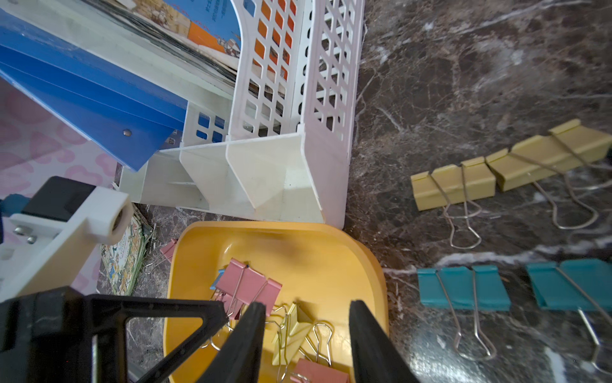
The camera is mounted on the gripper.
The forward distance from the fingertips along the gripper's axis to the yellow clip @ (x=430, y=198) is 3.4 inches.
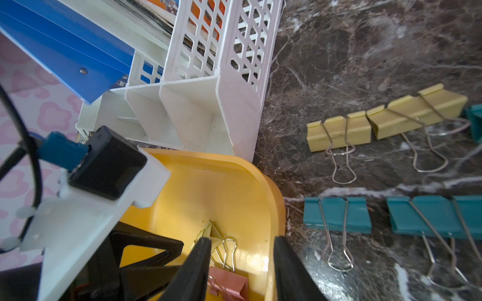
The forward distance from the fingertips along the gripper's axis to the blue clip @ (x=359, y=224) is 1.3 inches.
